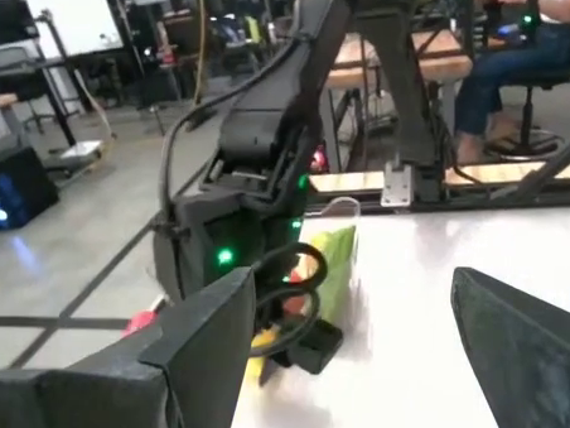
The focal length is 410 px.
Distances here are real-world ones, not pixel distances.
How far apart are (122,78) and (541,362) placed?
211.27 inches

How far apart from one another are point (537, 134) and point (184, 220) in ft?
9.99

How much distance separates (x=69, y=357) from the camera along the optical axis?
73.78 inches

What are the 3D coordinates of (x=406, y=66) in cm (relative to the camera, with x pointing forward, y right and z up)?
(51.1, 15.6, 18.8)

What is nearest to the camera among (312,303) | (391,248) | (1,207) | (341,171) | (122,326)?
(312,303)

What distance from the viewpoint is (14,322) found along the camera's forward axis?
218.7 cm

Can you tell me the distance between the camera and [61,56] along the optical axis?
13.326 ft

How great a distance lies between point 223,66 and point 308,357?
4752 millimetres

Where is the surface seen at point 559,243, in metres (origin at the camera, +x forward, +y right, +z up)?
(0.562, 0.400, -0.042)

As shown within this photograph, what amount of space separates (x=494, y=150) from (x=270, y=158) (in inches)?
104.20

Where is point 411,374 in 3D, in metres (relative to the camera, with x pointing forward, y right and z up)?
(0.428, 0.137, -0.172)

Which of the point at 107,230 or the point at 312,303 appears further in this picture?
the point at 107,230

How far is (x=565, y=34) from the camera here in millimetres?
1905

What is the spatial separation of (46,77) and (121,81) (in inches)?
39.28

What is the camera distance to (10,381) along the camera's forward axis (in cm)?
3.6

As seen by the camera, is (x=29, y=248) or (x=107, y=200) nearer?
(x=29, y=248)

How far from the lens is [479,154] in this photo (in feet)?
7.75

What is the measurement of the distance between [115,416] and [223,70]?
16.507ft

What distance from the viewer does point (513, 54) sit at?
1976 millimetres

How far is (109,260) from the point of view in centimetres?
257.3

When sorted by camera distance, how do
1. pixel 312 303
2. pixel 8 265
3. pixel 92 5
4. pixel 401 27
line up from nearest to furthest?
1. pixel 312 303
2. pixel 401 27
3. pixel 8 265
4. pixel 92 5

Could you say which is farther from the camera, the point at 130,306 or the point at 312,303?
the point at 130,306

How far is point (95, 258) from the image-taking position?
264.0cm
